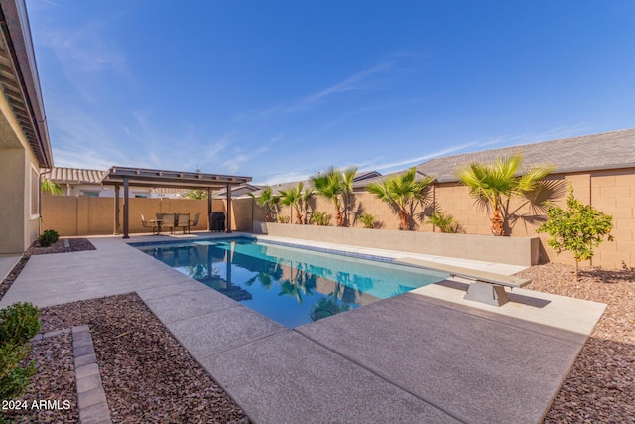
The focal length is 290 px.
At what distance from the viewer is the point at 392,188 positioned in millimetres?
10188

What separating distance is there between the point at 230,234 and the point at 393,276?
10.6 metres

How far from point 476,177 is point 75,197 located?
17540 mm

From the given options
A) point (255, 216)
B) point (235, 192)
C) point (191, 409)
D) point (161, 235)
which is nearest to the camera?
point (191, 409)

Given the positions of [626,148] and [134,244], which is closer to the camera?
[626,148]

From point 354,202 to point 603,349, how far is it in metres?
9.75

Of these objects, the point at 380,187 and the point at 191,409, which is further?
the point at 380,187

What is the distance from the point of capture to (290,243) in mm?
12141

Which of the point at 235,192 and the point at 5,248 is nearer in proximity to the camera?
the point at 5,248

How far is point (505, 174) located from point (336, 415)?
7688 mm

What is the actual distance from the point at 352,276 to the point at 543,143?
341 inches

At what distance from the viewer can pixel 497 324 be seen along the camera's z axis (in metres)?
3.64

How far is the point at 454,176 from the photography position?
9289mm

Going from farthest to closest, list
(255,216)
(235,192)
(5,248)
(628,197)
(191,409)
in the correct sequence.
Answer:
1. (235,192)
2. (255,216)
3. (5,248)
4. (628,197)
5. (191,409)

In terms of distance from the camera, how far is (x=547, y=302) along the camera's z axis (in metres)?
4.45

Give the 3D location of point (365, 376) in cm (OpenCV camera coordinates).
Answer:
(41, 140, 245)

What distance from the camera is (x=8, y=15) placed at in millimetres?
2580

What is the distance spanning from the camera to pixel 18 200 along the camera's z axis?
26.7ft

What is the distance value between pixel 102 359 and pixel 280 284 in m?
4.26

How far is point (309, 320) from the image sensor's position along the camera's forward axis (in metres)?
4.43

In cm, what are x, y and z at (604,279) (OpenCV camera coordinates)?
(553, 130, 557)

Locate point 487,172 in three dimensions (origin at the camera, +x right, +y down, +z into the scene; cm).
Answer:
(459, -107, 780)

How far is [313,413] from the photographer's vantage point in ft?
6.53
